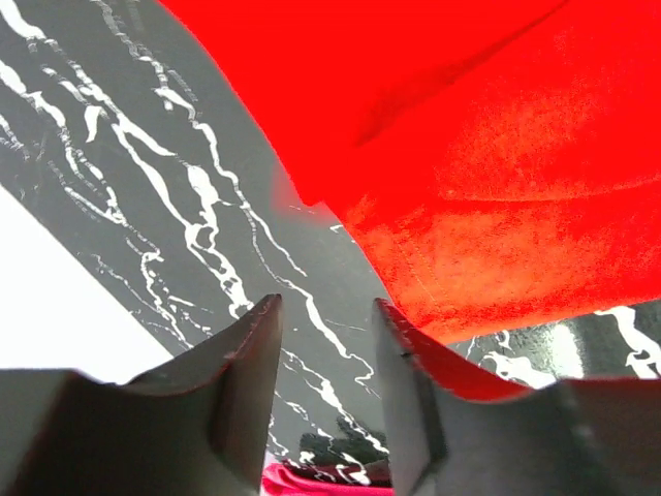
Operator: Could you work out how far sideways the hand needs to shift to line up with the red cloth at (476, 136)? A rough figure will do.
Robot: Looks like 0.05 metres to the right.
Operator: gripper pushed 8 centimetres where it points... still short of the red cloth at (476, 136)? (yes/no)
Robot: No
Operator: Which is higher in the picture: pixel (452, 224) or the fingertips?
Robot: In the picture, pixel (452, 224) appears higher than the fingertips.
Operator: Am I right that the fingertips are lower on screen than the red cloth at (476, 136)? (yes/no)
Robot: Yes.
